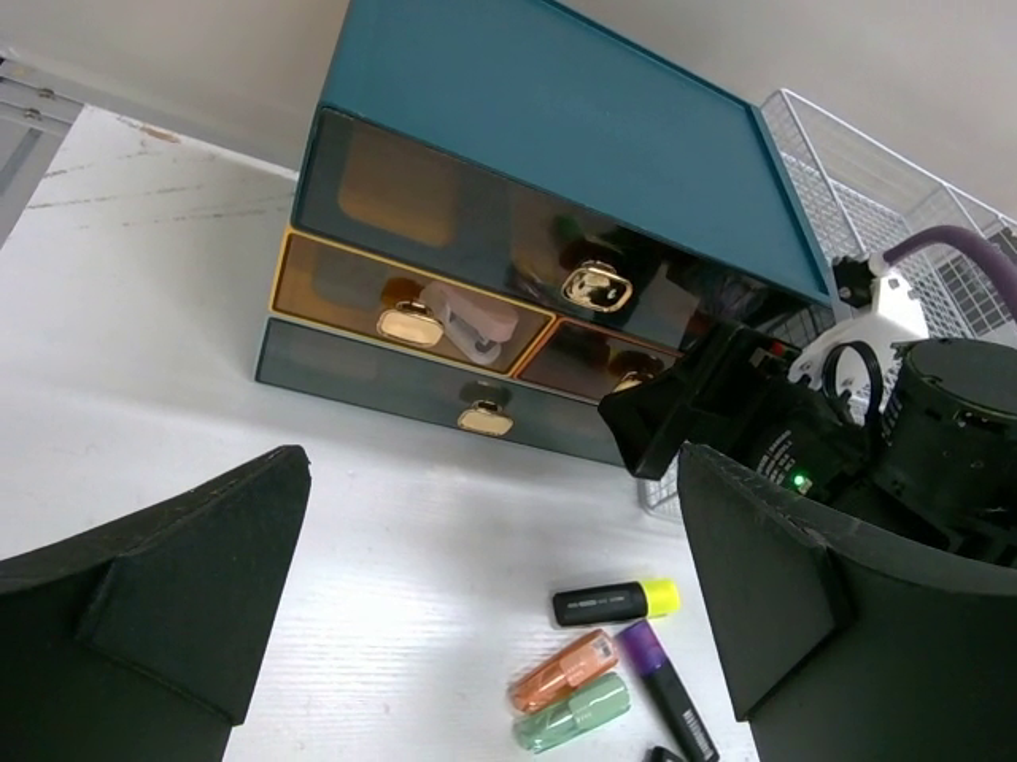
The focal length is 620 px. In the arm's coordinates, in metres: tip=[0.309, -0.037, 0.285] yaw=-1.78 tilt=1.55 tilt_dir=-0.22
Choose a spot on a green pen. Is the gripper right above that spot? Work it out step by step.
Green pen: pixel (595, 705)
Going straight down, the gripper lands at: (291, 693)
Gap right in the image ≈ 0.192 m
Gap up in the image ≈ 0.006 m
Image right, in the arm's axes = (cos(yaw), sin(yaw)) = (cos(-1.78), sin(-1.78)) = (-0.208, -0.978)
Image up, in the arm's axes = (-sin(yaw), cos(yaw)) = (0.978, -0.208)
Move = gap right × image right + gap up × image up = 0.192 × (-0.208, -0.978) + 0.006 × (0.978, -0.208) = (-0.034, -0.189) m
Goal = tip + move = (0.309, -0.037) + (-0.034, -0.189) = (0.275, -0.226) m
Length of the move = √((-0.034)² + (-0.189)²) = 0.192 m
Lined up (within 0.02 m)? 0.192 ≥ 0.02, so no
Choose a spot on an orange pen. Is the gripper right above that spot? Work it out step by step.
Orange pen: pixel (577, 665)
Going straight down, the gripper lands at: (291, 693)
Gap right in the image ≈ 0.181 m
Gap up in the image ≈ 0.030 m
Image right, in the arm's axes = (cos(yaw), sin(yaw)) = (cos(-1.78), sin(-1.78)) = (-0.208, -0.978)
Image up, in the arm's axes = (-sin(yaw), cos(yaw)) = (0.978, -0.208)
Move = gap right × image right + gap up × image up = 0.181 × (-0.208, -0.978) + 0.030 × (0.978, -0.208) = (-0.008, -0.183) m
Goal = tip + move = (0.309, -0.037) + (-0.008, -0.183) = (0.301, -0.220) m
Length of the move = √((-0.008)² + (-0.183)²) = 0.183 m
Lined up (within 0.02 m)? 0.183 ≥ 0.02, so no
